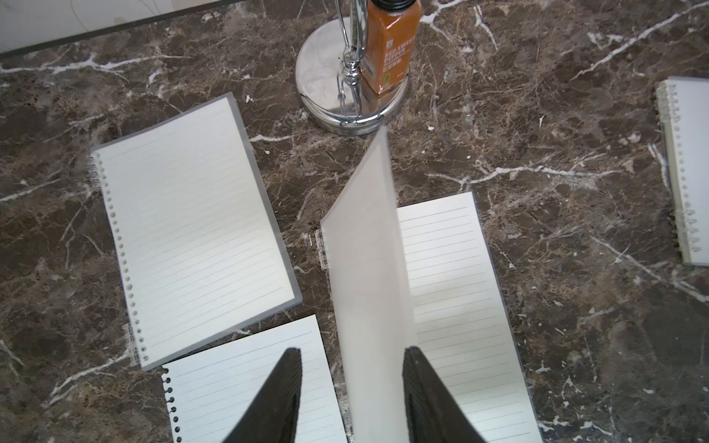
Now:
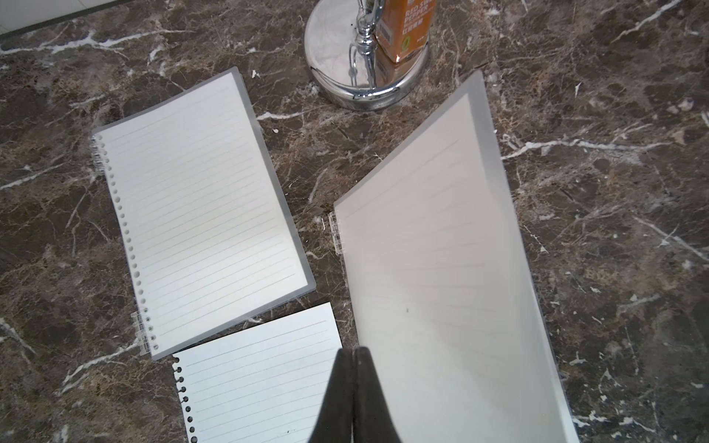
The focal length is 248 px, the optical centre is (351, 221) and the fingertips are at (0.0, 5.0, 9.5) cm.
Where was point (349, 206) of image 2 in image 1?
[334, 224]
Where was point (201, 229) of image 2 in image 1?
[193, 244]
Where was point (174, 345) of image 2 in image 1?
[164, 356]
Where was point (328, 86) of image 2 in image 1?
[316, 113]
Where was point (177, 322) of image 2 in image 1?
[168, 333]
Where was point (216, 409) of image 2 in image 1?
[204, 418]
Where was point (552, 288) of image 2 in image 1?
[520, 301]
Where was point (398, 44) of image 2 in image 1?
[379, 79]
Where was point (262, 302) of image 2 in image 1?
[250, 315]
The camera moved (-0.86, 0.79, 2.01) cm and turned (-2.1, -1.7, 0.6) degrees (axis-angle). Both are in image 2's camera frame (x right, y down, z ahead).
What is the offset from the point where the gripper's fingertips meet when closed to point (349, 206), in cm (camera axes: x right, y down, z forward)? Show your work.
Same point in image 1: (334, 224)
Lens distortion: small
Without the rotation = (334, 224) rotated by (2.1, 1.7, -0.6) degrees = (341, 215)
Disparity in y = 215 - 206 = 9 px, too small to triangulate
Depth ≈ 24.9 cm
Right of the camera = (x - centre x) × depth / focal length = (349 - 351) × 24.9 / 248 = -0.2 cm
Down from the camera = (y - centre y) × depth / focal length = (206 - 221) × 24.9 / 248 = -1.5 cm
From the fingertips = (right, down, depth) - fingertips = (-0.2, -1.5, 24.9) - (0.0, 5.0, 9.5) = (-0.2, -6.5, 15.4) cm
Between the fingers? no
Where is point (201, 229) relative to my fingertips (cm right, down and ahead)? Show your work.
Same point in image 1: (193, 244)
Lens distortion: small
Without the rotation = (193, 244) rotated by (2.1, 1.7, -0.6) degrees = (204, 236)
Disparity in y = 236 - 229 = 7 px, too small to triangulate
Depth ≈ 27.6 cm
Right of the camera = (x - centre x) × depth / focal length = (201 - 351) × 27.6 / 248 = -16.7 cm
Down from the camera = (y - centre y) × depth / focal length = (229 - 221) × 27.6 / 248 = 0.9 cm
From the fingertips = (right, down, depth) - fingertips = (-16.7, 0.9, 27.6) - (0.0, 5.0, 9.5) = (-16.7, -4.1, 18.1) cm
Between the fingers? no
